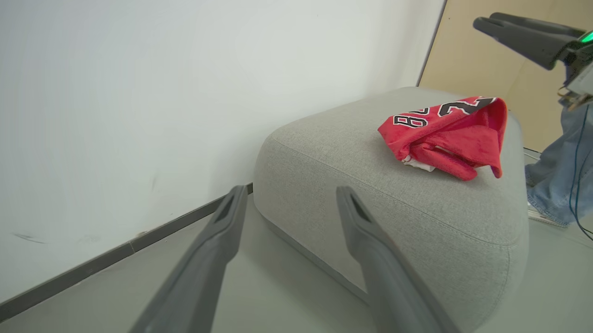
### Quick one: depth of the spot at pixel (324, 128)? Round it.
22 inches.

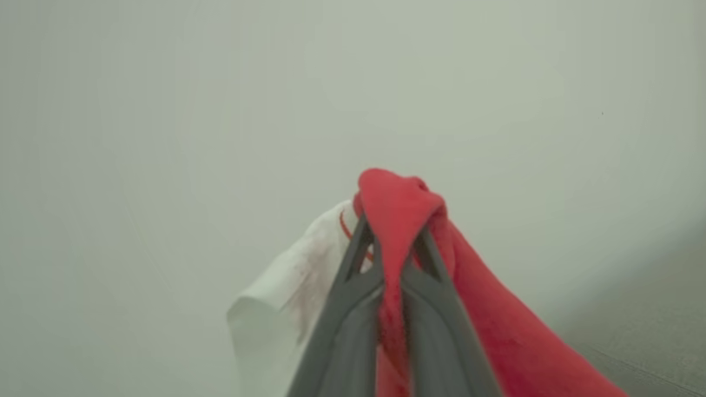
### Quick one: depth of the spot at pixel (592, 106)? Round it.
32 inches.

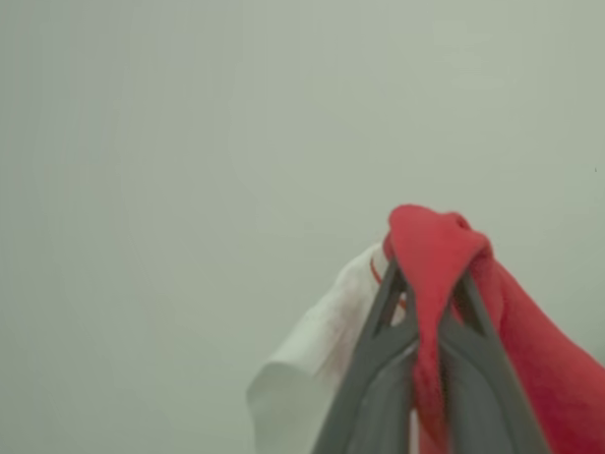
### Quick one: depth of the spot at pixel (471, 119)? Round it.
29 inches.

